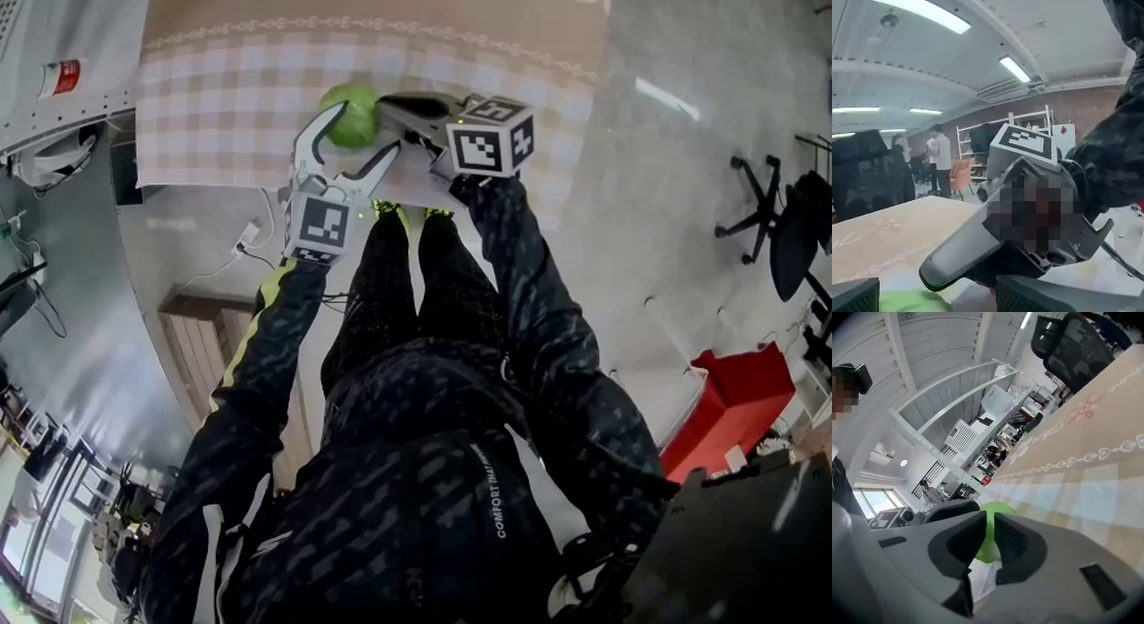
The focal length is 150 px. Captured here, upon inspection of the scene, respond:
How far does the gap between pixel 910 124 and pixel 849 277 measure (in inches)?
215.26

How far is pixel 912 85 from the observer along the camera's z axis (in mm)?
3427

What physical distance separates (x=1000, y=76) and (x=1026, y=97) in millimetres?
997

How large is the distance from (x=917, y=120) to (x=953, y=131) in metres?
1.265

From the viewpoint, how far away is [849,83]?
2.364m

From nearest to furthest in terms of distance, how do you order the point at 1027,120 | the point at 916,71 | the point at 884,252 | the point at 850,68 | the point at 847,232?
the point at 884,252, the point at 847,232, the point at 850,68, the point at 916,71, the point at 1027,120

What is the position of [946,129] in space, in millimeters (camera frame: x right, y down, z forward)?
(-1382, -950, 5285)

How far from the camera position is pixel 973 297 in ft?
0.420

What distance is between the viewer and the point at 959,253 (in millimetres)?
93

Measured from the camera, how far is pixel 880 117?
13.498 feet

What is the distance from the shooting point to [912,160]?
14.102 feet

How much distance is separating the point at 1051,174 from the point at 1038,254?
85mm

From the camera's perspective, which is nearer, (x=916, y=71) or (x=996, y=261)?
(x=996, y=261)

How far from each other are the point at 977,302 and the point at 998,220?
0.112 meters

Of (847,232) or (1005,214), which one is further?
(847,232)

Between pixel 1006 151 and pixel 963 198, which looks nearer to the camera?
pixel 1006 151

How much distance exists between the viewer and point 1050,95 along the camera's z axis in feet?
14.176

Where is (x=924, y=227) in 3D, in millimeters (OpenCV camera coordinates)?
(-137, 161, 296)

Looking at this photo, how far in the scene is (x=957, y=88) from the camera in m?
3.979

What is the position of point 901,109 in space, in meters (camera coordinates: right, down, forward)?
(-2.481, -1.560, 4.227)

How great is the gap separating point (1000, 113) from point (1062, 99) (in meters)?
1.682

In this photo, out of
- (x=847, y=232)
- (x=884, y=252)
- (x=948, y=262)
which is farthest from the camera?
(x=847, y=232)

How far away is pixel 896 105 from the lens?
4.109 m
